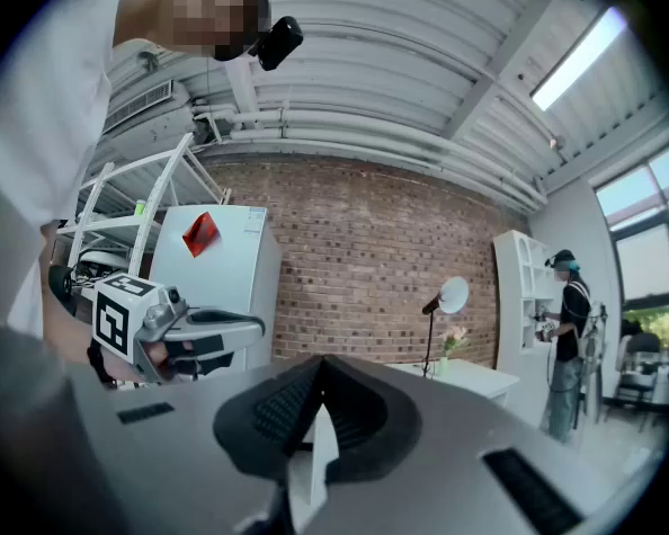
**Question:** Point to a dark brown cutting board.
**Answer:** I can't tell, because I don't see any dark brown cutting board.

**Question:** The surface at (273, 294) closer than the surface at (357, 373)? Return a boolean.
**Answer:** false

